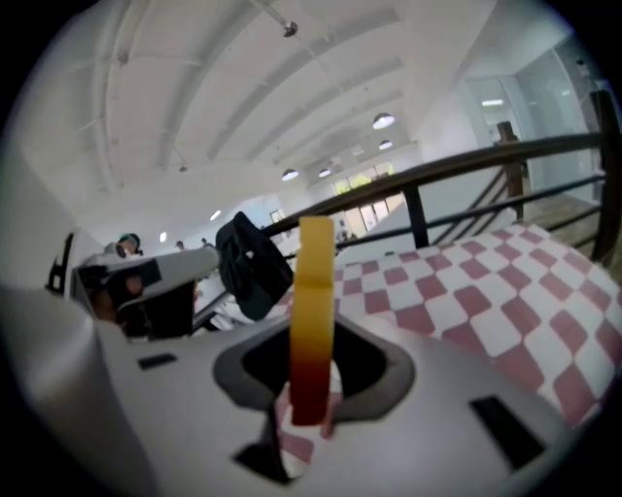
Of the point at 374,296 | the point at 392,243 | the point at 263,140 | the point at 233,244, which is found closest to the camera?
the point at 374,296

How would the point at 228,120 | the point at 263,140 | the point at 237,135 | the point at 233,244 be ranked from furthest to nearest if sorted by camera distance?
the point at 263,140 > the point at 237,135 > the point at 228,120 > the point at 233,244

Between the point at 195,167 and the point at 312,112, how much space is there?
358.3 centimetres

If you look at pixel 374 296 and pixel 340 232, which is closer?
pixel 374 296

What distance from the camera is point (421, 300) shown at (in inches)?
10.88

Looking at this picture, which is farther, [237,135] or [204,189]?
[204,189]

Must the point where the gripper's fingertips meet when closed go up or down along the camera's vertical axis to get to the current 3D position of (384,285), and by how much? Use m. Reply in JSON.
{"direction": "down", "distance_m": 0.060}

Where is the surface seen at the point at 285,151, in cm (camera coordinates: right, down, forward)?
(-106.7, -361.0, 500.7)

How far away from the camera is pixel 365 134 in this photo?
4859 mm

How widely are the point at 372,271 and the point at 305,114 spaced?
4.568 metres

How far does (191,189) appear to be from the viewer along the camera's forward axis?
3844 mm

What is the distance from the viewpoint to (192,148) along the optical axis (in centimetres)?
259.9

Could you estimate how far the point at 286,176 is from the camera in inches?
165.73

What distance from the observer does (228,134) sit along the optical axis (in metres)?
2.817

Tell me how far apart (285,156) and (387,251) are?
17.038ft

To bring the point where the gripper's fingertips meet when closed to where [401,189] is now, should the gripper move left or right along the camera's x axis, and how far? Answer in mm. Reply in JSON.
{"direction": "right", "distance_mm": 332}

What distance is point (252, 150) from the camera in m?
4.242

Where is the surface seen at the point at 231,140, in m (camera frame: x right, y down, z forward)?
(-2.207, -2.877, 3.172)

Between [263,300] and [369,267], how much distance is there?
1.820ft

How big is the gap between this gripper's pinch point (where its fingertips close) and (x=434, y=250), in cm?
50.9

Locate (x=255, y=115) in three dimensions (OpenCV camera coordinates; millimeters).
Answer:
(-1399, -3143, 2711)

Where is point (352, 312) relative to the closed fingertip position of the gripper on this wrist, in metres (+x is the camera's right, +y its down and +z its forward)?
(0.106, 0.114, 0.239)

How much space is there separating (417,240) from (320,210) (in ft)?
1.452

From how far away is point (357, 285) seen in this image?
444 millimetres

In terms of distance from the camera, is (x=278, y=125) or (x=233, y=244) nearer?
(x=233, y=244)

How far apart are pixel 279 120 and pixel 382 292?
4.850 meters

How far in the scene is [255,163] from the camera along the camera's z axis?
4900 mm
